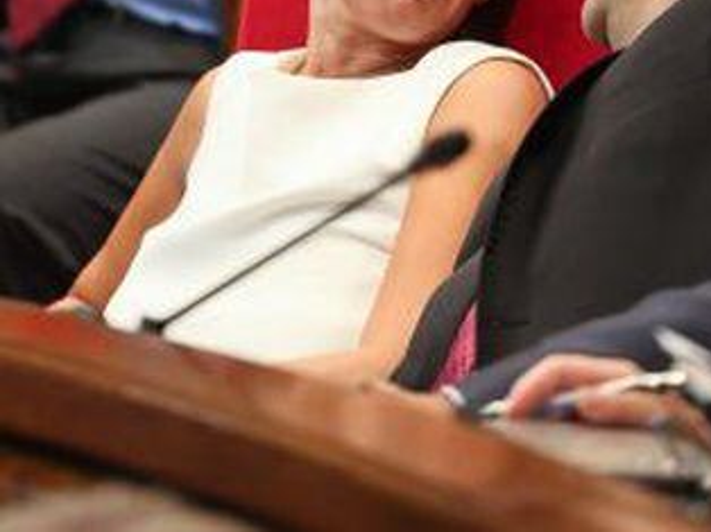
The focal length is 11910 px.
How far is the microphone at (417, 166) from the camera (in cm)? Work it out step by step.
Edges: (138, 330), (468, 137)
True size across the view ≈ 27.5 cm
Apparent size = √((468 - 138)² + (330 - 137)²) = 382 px
Depth = focal length × true size / apparent size = 11910 × 27.5 / 382 = 857.4 cm
